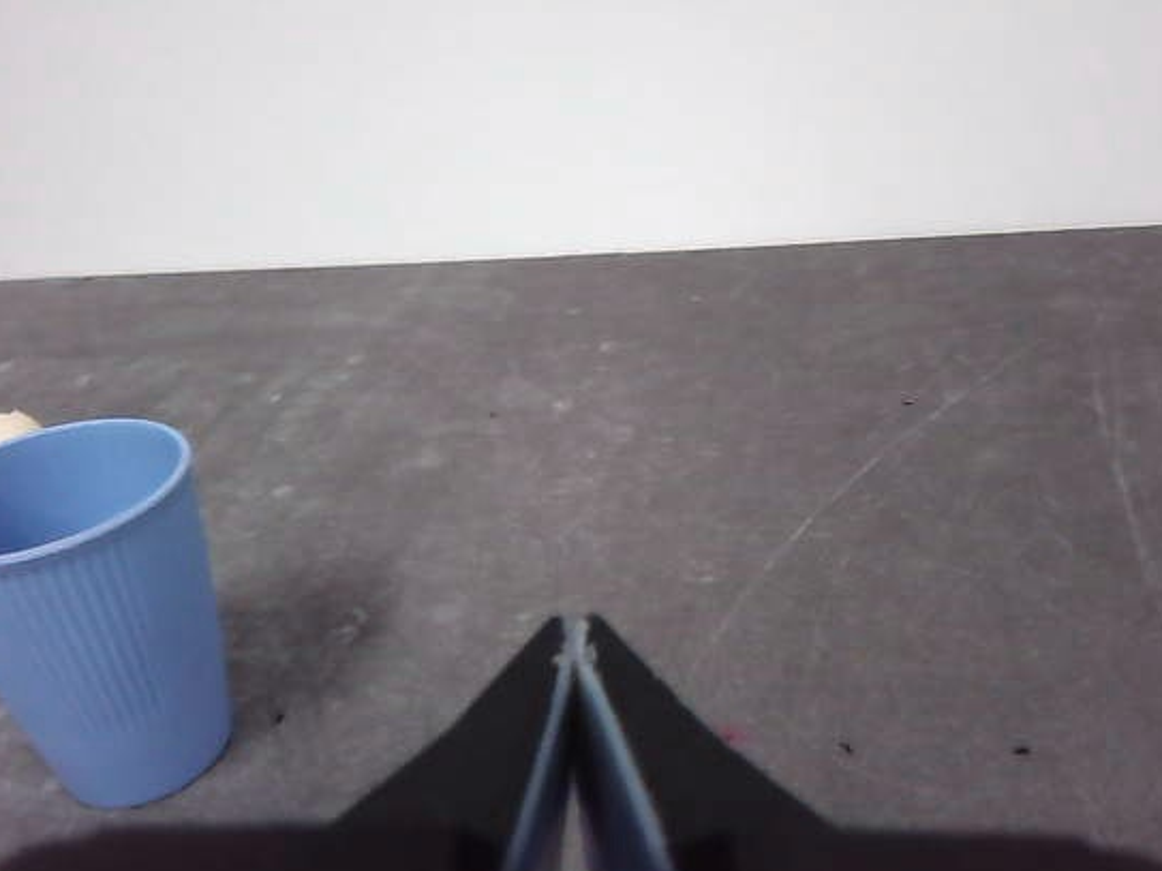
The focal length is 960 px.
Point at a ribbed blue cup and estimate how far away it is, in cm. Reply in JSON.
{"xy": [5, 527], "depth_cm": 29.4}
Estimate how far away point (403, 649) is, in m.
0.367
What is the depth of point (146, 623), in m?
0.272
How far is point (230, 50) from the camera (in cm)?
71.9
